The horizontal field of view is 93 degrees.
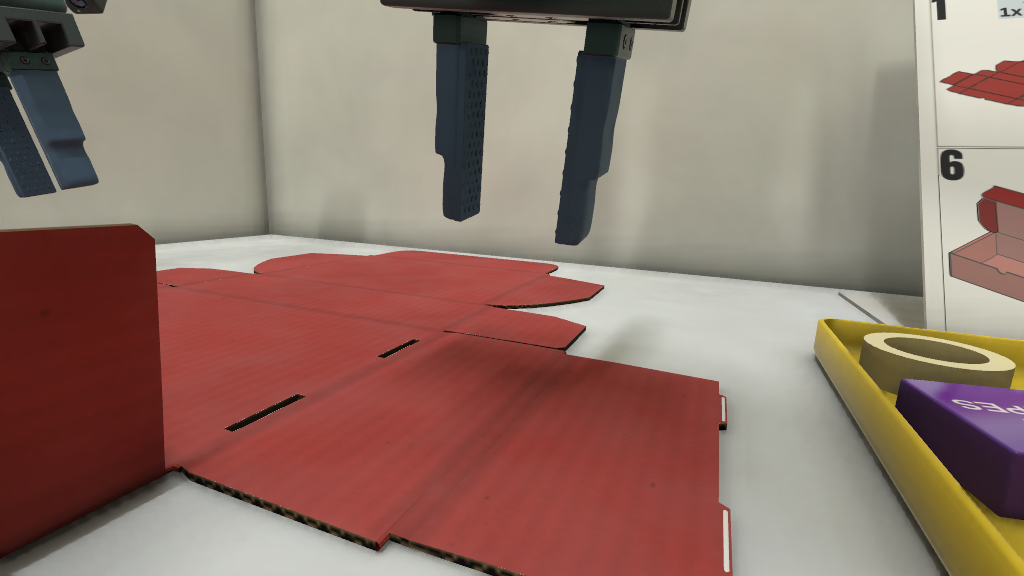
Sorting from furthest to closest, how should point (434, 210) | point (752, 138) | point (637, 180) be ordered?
point (434, 210) → point (637, 180) → point (752, 138)

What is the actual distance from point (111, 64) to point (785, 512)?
762 millimetres

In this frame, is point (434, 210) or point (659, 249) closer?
point (659, 249)

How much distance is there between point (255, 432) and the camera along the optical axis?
16.9 centimetres

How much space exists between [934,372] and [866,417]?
5.6 cm

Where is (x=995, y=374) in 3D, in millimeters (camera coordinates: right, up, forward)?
(200, -36, 202)

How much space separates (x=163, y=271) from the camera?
1.437ft

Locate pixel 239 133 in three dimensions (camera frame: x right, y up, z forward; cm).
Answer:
(-40.4, 22.9, 72.5)

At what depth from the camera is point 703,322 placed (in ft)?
1.14

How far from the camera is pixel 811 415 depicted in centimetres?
20.5

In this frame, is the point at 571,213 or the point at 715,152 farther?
the point at 715,152

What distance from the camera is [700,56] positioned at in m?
0.51

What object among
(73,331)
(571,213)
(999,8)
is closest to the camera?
(73,331)

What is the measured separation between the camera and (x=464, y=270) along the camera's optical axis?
1.647 feet

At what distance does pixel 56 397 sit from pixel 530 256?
20.91 inches

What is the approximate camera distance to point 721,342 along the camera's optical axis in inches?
11.85

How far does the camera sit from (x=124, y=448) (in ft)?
0.44

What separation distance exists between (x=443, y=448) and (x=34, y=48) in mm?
374

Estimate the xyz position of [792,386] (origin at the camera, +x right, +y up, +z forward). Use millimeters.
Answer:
(135, -47, 235)

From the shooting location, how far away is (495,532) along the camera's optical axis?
124mm

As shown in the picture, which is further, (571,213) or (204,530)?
(571,213)

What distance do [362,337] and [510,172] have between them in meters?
0.39

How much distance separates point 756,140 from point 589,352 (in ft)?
1.21
